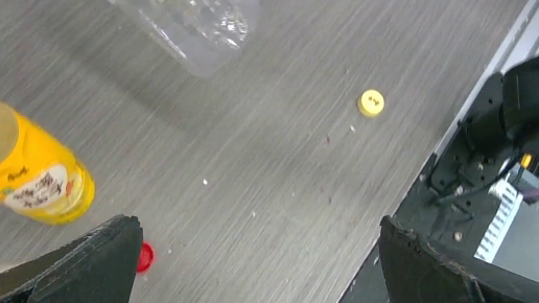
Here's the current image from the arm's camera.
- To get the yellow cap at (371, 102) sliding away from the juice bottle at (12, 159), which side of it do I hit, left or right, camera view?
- Left
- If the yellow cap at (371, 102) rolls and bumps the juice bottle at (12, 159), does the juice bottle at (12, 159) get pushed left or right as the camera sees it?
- Left
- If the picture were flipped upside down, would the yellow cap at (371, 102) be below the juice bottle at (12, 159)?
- Yes
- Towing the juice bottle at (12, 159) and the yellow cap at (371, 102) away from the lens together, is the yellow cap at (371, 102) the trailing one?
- No
